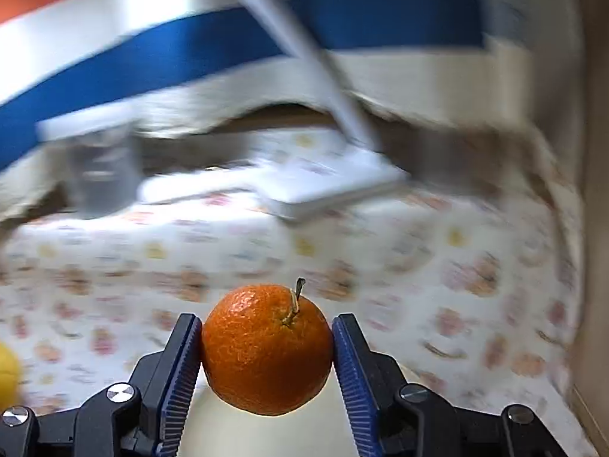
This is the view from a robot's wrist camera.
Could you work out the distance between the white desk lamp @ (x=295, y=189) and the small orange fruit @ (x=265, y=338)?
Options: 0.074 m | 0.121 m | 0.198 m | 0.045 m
0.198 m
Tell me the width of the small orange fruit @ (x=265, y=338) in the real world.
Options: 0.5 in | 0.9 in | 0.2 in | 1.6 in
1.6 in
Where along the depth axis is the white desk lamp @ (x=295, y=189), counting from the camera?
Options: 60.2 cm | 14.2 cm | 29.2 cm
29.2 cm
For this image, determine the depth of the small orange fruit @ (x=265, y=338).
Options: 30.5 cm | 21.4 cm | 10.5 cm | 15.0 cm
10.5 cm
